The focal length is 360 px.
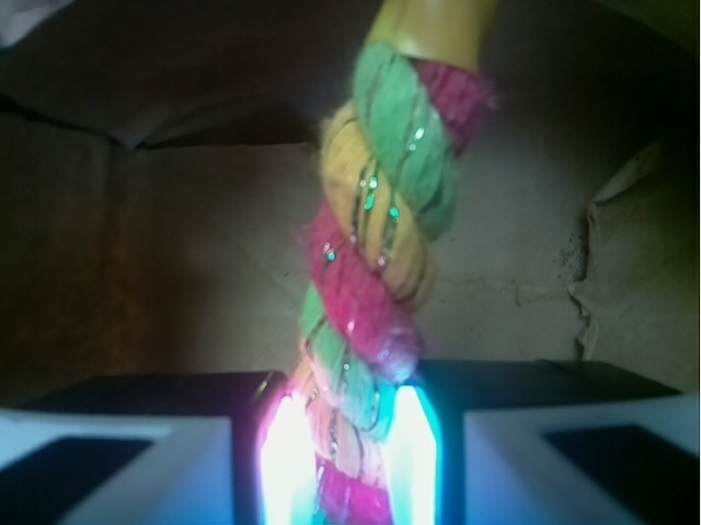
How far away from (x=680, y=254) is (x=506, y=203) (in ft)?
0.234

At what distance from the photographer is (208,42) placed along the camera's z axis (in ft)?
0.352

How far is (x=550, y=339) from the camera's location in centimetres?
14.1

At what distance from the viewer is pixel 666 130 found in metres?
0.126

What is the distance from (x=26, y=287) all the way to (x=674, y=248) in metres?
0.242

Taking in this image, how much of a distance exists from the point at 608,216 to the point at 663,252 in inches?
1.07

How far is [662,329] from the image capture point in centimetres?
13.1

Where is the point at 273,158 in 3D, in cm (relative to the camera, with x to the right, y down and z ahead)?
(-2.4, -4.4, 14.5)

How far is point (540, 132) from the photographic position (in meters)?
0.139

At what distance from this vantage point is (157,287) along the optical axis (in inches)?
6.35

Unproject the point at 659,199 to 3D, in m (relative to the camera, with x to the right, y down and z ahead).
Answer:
(0.127, -0.026, 0.129)

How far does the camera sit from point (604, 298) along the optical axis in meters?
0.136

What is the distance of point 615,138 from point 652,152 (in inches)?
0.84

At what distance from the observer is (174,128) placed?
146mm

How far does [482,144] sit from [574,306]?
7.5 cm

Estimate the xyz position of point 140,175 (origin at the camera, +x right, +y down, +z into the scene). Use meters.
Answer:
(-0.084, -0.040, 0.155)

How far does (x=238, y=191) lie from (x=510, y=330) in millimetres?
125

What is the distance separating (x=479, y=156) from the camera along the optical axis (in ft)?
0.475
